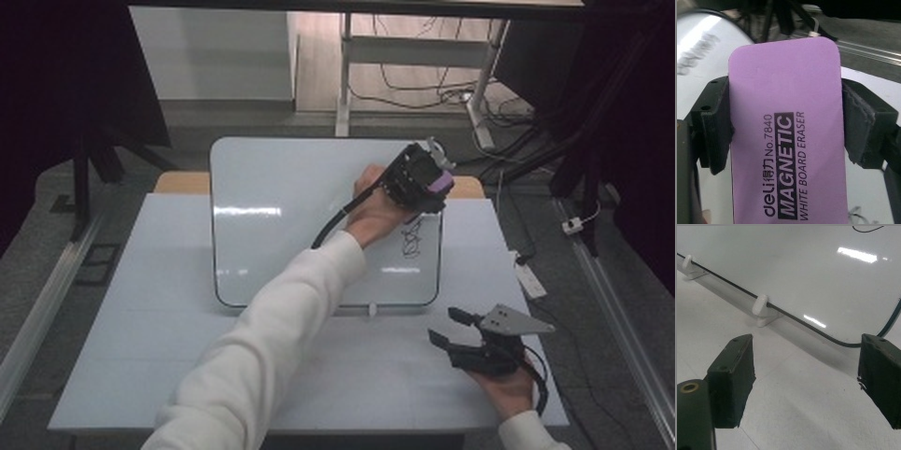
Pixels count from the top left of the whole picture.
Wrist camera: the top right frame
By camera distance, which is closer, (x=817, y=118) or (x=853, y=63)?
(x=817, y=118)

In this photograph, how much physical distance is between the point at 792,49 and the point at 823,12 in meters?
1.320

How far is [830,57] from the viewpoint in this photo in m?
0.095

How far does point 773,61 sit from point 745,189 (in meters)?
0.064

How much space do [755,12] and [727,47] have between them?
5.411 ft

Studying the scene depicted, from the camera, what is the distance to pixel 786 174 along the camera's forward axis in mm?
98

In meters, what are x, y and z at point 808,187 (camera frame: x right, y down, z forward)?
(0.009, 0.035, 0.097)

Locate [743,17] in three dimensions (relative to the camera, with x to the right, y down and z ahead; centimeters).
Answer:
(-36.9, -77.0, 161.4)

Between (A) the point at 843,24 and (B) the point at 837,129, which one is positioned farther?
(A) the point at 843,24

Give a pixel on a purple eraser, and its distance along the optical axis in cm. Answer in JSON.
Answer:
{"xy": [787, 135], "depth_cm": 9.8}

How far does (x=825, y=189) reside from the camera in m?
0.097

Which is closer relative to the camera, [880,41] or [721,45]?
[721,45]

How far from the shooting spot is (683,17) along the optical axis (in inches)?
4.28

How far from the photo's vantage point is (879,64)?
1179 millimetres

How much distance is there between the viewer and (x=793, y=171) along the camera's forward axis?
0.320 ft

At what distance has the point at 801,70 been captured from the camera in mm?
95

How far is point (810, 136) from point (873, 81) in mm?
297

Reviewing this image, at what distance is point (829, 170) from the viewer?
98 mm
